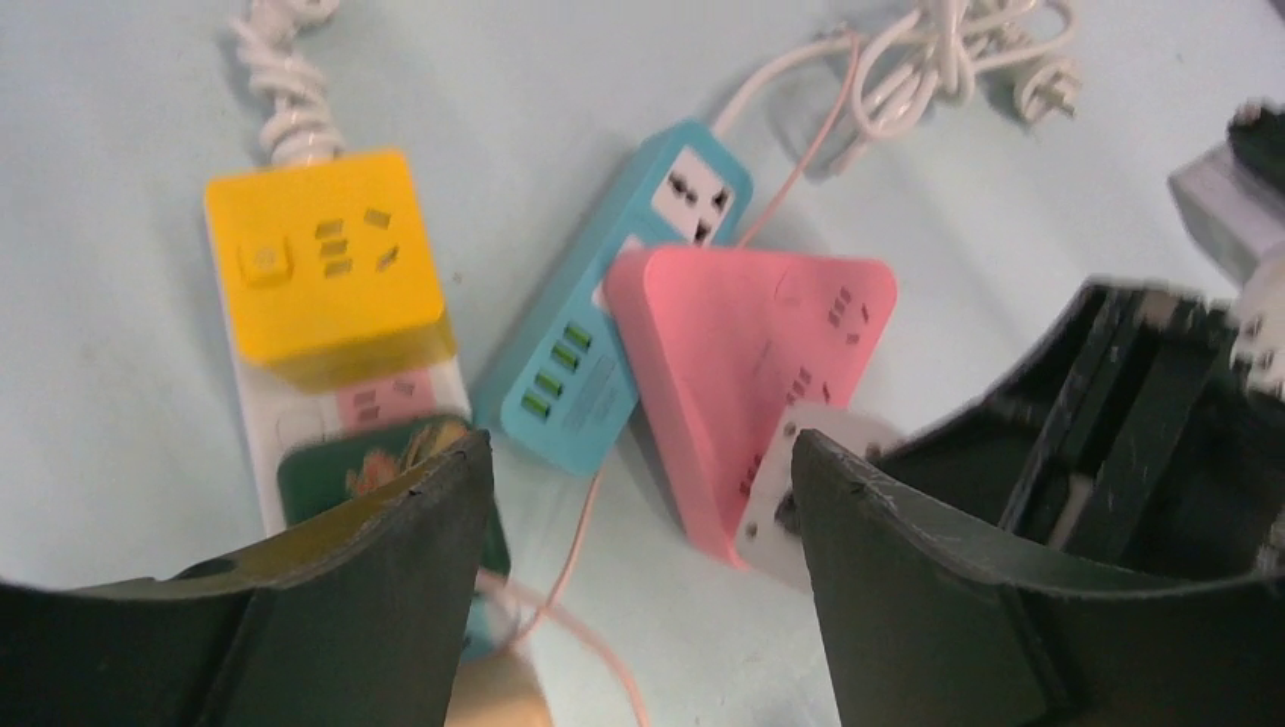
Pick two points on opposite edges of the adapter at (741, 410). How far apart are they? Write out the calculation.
Real size: about 12.5 cm
Edge pixels: (729, 563), (754, 250)
Size in pixels = sqrt((754 - 729)^2 + (563 - 250)^2) = 314 px
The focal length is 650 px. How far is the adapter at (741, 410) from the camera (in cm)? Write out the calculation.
Depth = focal length * real size / size in pixels = 650 * 12.5 / 314 = 25.9 cm
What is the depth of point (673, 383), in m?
0.246
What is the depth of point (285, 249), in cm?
19.4
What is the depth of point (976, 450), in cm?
17.9
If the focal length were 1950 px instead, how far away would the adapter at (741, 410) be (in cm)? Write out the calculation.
Depth = focal length * real size / size in pixels = 1950 * 12.5 / 314 = 77.6 cm
